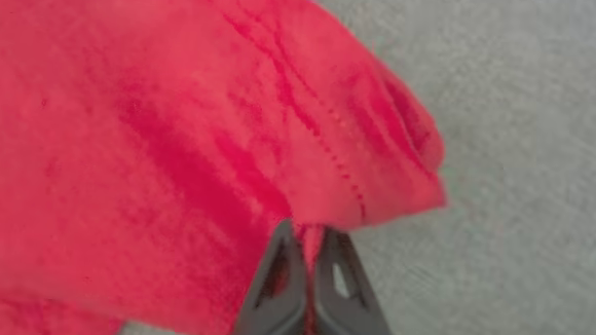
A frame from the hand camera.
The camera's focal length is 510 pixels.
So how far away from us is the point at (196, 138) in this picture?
About 6.5 inches from the camera.
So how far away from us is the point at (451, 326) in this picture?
About 6.8 inches from the camera.
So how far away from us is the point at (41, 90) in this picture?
About 6.6 inches from the camera.
